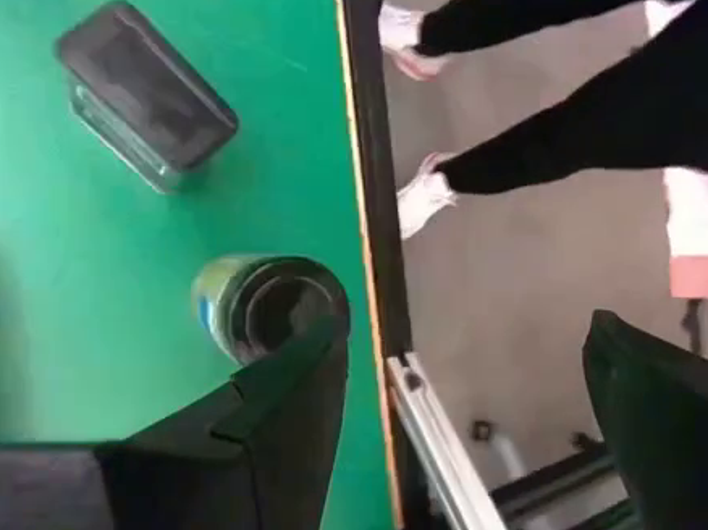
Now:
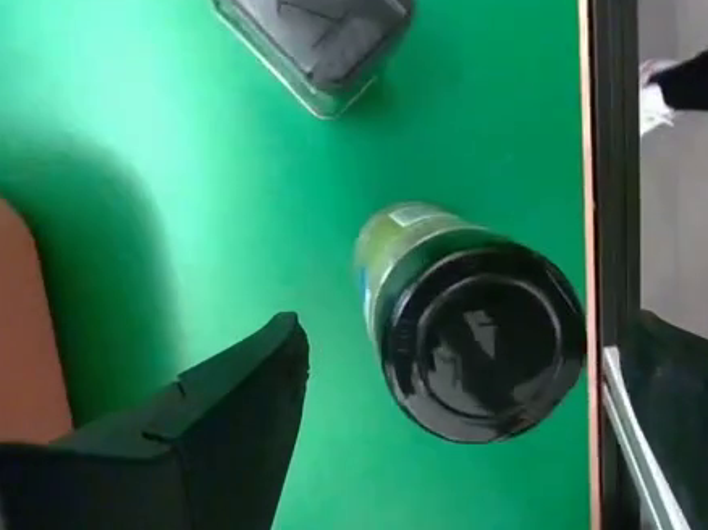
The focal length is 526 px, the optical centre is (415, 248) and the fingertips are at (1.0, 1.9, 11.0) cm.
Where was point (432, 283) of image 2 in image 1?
[253, 284]
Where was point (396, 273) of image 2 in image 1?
[230, 284]
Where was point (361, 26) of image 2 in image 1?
[204, 133]
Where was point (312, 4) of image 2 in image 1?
[169, 116]
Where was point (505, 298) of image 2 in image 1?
[301, 291]
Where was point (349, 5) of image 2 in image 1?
[196, 120]
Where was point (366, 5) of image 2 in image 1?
[207, 121]
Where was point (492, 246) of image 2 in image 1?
[289, 259]
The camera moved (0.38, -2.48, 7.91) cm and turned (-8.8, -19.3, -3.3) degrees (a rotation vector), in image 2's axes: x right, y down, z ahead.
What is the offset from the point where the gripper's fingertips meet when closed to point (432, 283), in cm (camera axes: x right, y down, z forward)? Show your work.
Same point in image 1: (253, 284)
Lens distortion: small
Corrected for the turn = (253, 284) rotated by (8.8, 19.3, 3.3) degrees = (436, 199)
Parallax in y = 199 - 283 = -84 px
Pixels from centre = 199 - 248 = -49 px
Depth = (focal length * move down - pixels from centre * move ahead) / parallax = (526 * (-2.48) - (-49) * 7.91) / (-84) = (-1304.48 - (-387.59)) / (-84) = -916.89 / (-84) = 10.9 cm
Right of the camera = (x - centre x) * depth / focal length = (432 - 415) * 10.9 / 526 = 0.4 cm
Down from the camera = (y - centre y) * depth / focal length = (283 - 248) * 10.9 / 526 = 0.7 cm
From the fingertips = (right, down, depth) - fingertips = (0.4, 0.7, 10.9) - (1.0, 1.9, 11.0) = (-0.6, -1.2, -0.1) cm
Is that point where the fingertips would close? maybe
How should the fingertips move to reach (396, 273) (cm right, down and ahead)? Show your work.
Same point in image 1: (230, 284)
Lens distortion: small
Corrected for the turn = (230, 284) rotated by (8.8, 19.3, 3.3) degrees = (415, 197)
Parallax in y = 197 - 273 = -76 px
Pixels from centre = 197 - 248 = -51 px
Depth = (focal length * move down - pixels from centre * move ahead) / parallax = (526 * (-2.48) - (-51) * 7.91) / (-76) = (-1304.48 - (-403.41)) / (-76) = -901.07 / (-76) = 11.9 cm
Right of the camera = (x - centre x) * depth / focal length = (396 - 415) * 11.9 / 526 = -0.4 cm
Down from the camera = (y - centre y) * depth / focal length = (273 - 248) * 11.9 / 526 = 0.6 cm
From the fingertips = (right, down, depth) - fingertips = (-0.4, 0.6, 11.9) - (1.0, 1.9, 11.0) = (-1.4, -1.3, 0.9) cm
Is that point where the fingertips would close? maybe
